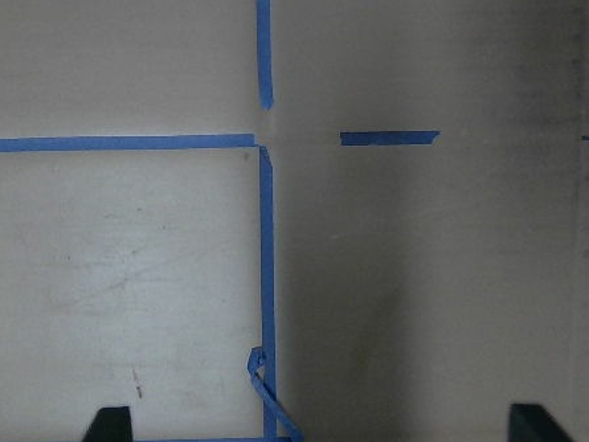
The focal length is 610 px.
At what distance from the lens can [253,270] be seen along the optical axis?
1.546 ft

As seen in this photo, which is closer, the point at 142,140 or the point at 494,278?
the point at 142,140

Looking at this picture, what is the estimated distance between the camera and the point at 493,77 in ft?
1.49

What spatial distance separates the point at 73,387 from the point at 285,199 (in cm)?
22.2

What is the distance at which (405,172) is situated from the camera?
46.3 cm

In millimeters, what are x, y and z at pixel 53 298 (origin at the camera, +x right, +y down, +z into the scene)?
(-185, 59, 468)

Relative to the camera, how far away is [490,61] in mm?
452

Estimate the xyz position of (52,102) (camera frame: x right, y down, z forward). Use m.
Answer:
(-0.179, -0.087, 0.443)

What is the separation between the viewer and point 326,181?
0.46 m

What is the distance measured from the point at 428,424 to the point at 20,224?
353 mm

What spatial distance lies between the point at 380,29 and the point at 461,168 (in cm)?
12.0

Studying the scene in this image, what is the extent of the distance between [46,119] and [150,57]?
0.294ft

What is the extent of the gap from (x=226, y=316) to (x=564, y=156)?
0.933 feet

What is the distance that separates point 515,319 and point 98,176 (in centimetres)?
33.9

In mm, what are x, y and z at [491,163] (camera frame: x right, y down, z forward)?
(149, -44, 465)

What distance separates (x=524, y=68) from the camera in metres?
0.45

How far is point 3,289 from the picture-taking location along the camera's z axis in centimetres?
46.6

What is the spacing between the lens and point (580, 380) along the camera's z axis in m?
0.50

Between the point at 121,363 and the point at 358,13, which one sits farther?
the point at 121,363

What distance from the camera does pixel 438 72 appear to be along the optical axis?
0.45 m
